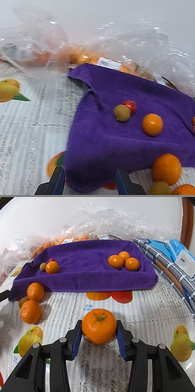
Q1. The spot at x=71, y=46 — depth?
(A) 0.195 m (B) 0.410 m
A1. B

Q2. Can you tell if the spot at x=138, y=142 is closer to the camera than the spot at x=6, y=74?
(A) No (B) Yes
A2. B

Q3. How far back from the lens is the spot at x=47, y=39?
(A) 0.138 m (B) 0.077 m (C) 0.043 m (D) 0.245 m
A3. D

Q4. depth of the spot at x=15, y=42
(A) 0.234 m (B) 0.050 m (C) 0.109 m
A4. A

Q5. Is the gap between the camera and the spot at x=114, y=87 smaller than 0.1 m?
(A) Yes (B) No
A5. B

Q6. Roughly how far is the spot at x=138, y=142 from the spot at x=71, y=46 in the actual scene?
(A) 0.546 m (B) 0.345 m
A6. B

